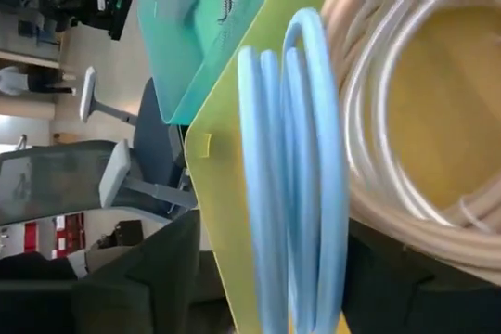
The left/right gap between the gripper fingers and the white coil @ (413,121) measures 3.5 inches right.
The lateral offset of the blue coil @ (291,167) from the gripper fingertips is 0.3 inches right.
To be level with the white coil @ (413,121), the gripper must still advance 2.5 inches.
From the wrist cam's viewpoint, getting the tool on the blue coil @ (291,167) means going up.
